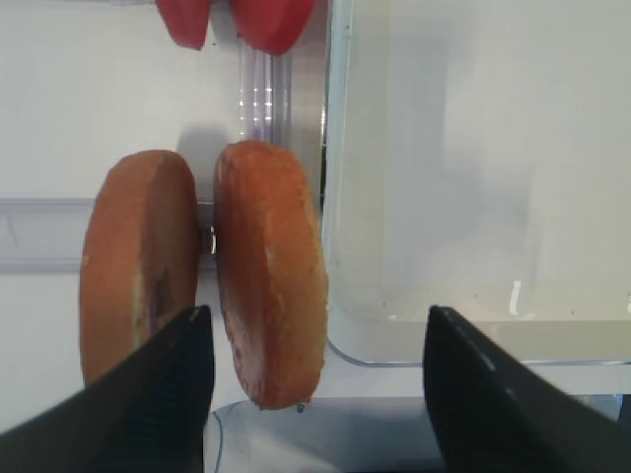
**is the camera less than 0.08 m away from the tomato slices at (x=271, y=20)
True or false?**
false

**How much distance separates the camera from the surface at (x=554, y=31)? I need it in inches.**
About 8.2 in from the camera.

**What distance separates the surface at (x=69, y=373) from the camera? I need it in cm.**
Roughly 23.8 cm.

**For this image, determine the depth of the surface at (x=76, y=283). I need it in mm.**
226 mm or so.

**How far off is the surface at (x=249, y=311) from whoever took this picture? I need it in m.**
Estimated at 0.154 m.

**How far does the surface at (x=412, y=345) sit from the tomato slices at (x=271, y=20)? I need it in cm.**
It comes to 16.0 cm.

